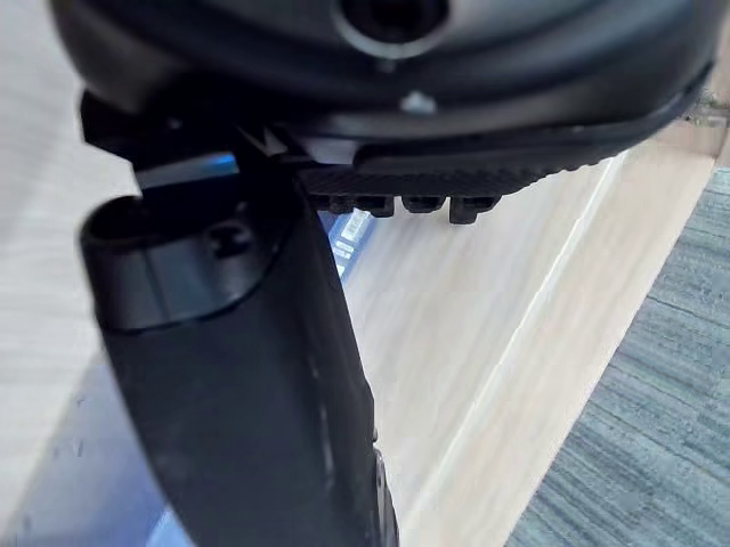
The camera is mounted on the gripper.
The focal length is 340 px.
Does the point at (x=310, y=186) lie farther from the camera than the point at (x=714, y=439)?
no
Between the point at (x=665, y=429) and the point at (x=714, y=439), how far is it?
52mm
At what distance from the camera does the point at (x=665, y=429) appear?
455mm
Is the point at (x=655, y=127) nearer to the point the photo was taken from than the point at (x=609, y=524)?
yes
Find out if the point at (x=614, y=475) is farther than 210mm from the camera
yes
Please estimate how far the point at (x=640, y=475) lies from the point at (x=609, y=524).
79mm
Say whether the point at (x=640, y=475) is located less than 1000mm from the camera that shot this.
yes
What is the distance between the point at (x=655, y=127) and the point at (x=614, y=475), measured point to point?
591mm
